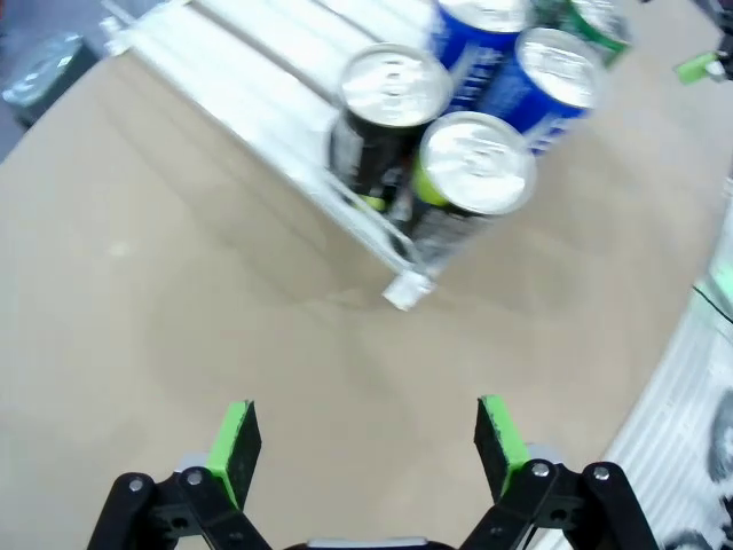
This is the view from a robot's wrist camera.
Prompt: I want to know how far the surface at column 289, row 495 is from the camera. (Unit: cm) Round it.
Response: The camera is 26cm from the surface at column 289, row 495.

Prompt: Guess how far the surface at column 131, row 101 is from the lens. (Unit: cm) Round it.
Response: 30cm.

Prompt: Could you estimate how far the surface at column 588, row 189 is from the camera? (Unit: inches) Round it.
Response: Somewhere near 13in.

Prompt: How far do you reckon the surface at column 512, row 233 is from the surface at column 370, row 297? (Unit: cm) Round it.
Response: It's about 12cm.

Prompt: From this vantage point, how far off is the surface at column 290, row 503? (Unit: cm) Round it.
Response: Roughly 26cm.

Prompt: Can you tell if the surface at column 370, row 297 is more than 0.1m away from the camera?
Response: Yep.

